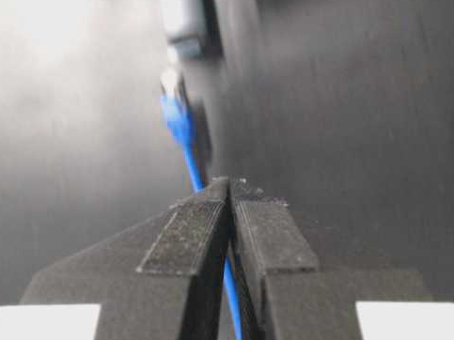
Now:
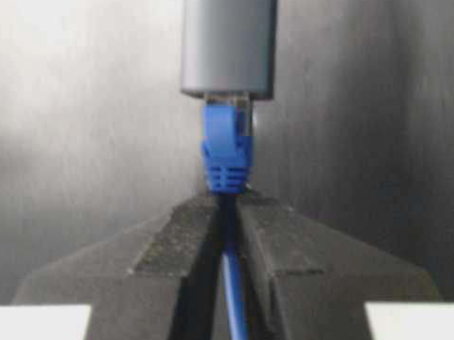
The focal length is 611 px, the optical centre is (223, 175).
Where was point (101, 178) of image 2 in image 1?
[104, 85]
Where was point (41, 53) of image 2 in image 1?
[52, 5]
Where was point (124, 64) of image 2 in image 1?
[110, 6]
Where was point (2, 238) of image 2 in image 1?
[42, 133]
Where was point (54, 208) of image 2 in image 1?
[75, 108]
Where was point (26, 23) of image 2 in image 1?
out of view
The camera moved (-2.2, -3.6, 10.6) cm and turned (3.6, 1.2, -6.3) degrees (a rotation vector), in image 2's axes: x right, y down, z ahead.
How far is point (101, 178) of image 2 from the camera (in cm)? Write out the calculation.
Match in image 1: (104, 85)
Lens distortion: small
Without the rotation = (104, 85) rotated by (-3.6, -1.2, 6.3) degrees = (100, 110)
Shift in y = 110 - 178 = -68 px
Pixels from centre = 110 - 175 = -65 px
Depth = (focal length * move down - pixels from centre * move ahead) / shift = (611 * (-3.6) - (-65) * 10.6) / (-68) = (-2199.6 - (-689)) / (-68) = -1510.6 / (-68) = 22.2 cm
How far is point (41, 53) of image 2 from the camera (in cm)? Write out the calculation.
Match in image 1: (52, 5)
Lens distortion: small
Without the rotation = (52, 5) rotated by (-3.6, -1.2, 6.3) degrees = (58, 27)
Shift in y = 27 - 53 = -26 px
Pixels from centre = 27 - 175 = -148 px
Depth = (focal length * move down - pixels from centre * move ahead) / shift = (611 * (-3.6) - (-148) * 10.6) / (-26) = (-2199.6 - (-1568.8)) / (-26) = -630.8 / (-26) = 24.3 cm
